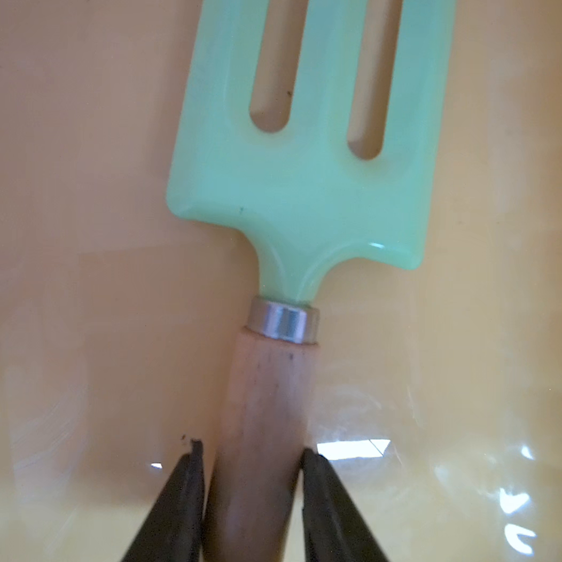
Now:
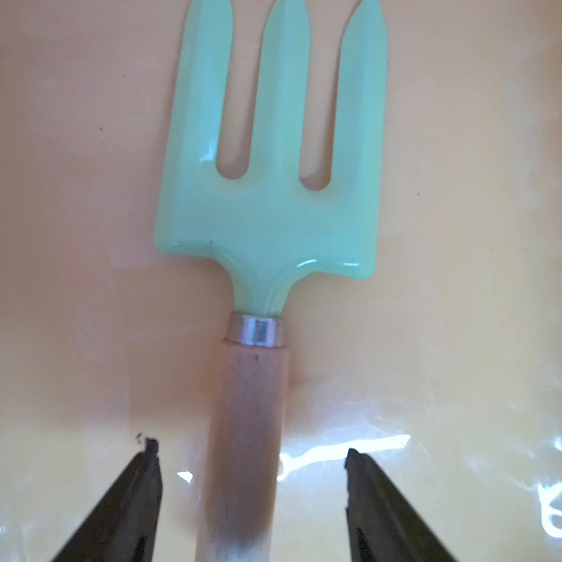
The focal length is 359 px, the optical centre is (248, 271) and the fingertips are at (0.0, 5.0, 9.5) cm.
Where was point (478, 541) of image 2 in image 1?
[434, 557]
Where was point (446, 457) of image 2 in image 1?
[418, 464]
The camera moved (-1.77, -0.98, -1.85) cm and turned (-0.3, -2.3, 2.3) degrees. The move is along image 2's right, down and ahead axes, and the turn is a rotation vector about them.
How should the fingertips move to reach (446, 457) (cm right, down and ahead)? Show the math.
Match in image 1: (418, 464)
Lens distortion: small
Without the rotation = (418, 464) rotated by (0.3, 2.3, -2.3) degrees = (443, 458)
Shift in x = 443 − 446 = -3 px, too small to triangulate
Estimated depth ≈ 12.4 cm
Right of the camera ≈ 6.8 cm
Down from the camera ≈ 6.0 cm
From the fingertips = (right, down, depth) − fingertips = (6.8, 6.0, 12.4) − (0.0, 5.0, 9.5) = (6.8, 1.0, 2.9) cm
Between the fingers? no
